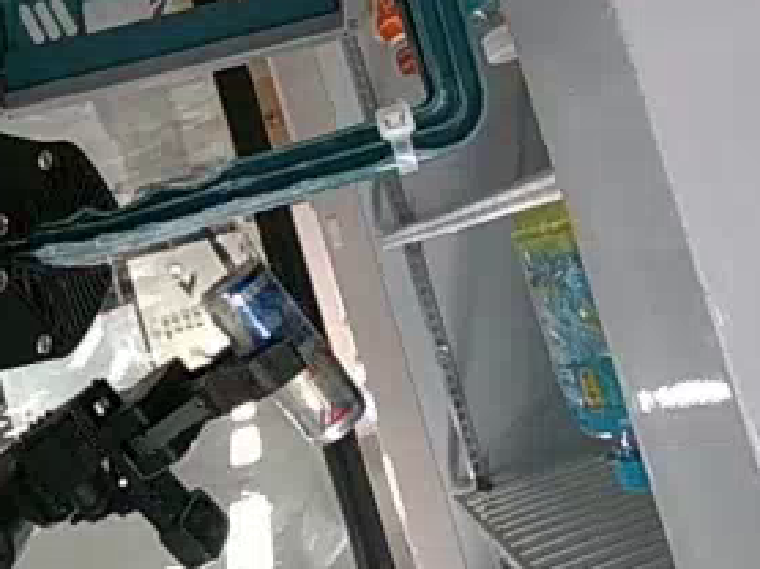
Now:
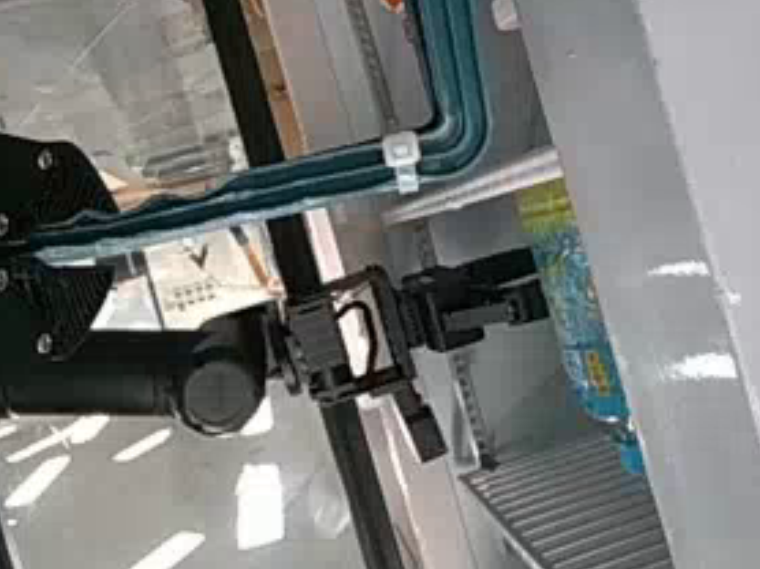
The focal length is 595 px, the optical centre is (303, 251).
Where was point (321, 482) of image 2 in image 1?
[315, 508]
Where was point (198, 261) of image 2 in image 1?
[186, 288]
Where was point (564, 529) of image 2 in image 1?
[561, 548]
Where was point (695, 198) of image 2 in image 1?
[688, 216]
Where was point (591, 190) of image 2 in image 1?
[591, 211]
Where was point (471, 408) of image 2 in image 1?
[466, 430]
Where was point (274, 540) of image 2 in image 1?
out of view
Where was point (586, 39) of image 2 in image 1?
[584, 75]
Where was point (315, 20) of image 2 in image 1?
[309, 52]
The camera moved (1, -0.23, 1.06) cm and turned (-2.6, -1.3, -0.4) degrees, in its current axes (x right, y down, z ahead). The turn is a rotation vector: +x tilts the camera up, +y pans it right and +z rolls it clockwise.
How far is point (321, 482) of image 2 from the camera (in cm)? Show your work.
Same point in image 1: (315, 508)
Lens distortion: small
Corrected for the turn = (315, 508) rotated by (2.6, 1.3, 0.4) degrees = (327, 477)
Parallax in x = 327 - 321 = 6 px, too small to triangulate
Estimated depth ≈ 72.5 cm
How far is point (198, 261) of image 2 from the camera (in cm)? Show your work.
Same point in image 1: (186, 288)
Lens distortion: small
Corrected for the turn = (186, 288) rotated by (2.6, 1.3, 0.4) degrees = (200, 260)
Parallax in x = 200 - 198 = 2 px, too small to triangulate
Estimated depth ≈ 70.4 cm
